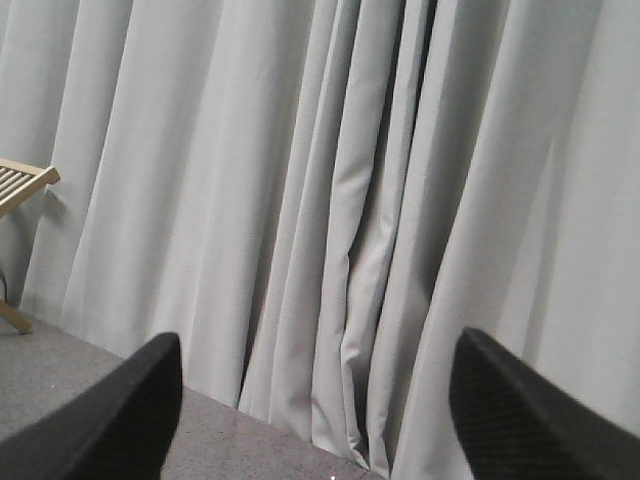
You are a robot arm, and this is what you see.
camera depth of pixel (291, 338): 65.5 centimetres.
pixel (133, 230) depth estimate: 79.7 centimetres.
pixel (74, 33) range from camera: 86.1 centimetres.
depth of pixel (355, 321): 60.0 centimetres.
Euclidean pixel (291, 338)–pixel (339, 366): 7.7 centimetres.
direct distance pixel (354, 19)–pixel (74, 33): 52.7 centimetres.
